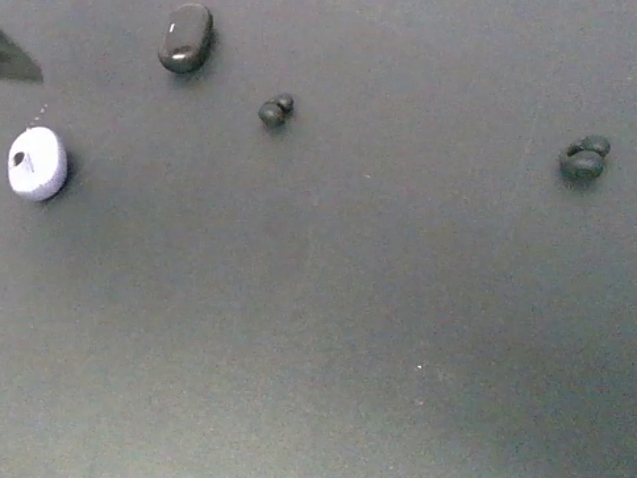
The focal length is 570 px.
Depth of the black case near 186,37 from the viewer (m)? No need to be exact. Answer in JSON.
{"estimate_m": 0.44}
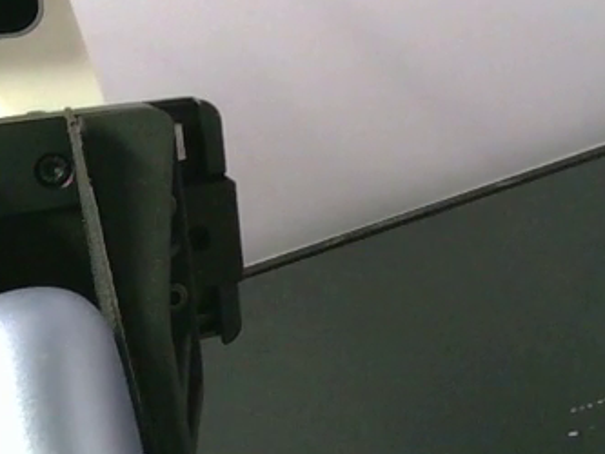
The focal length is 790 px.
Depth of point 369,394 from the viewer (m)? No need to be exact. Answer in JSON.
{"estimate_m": 0.61}
